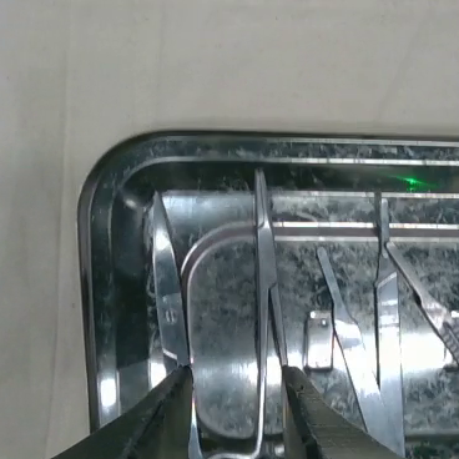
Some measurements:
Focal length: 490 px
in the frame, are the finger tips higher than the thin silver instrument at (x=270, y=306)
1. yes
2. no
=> 2
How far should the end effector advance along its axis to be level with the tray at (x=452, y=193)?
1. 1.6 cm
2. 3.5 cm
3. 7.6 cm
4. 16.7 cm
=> 3
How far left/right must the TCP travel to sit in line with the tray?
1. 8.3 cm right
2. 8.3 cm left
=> 1
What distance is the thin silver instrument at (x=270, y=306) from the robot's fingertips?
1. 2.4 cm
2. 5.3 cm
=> 2
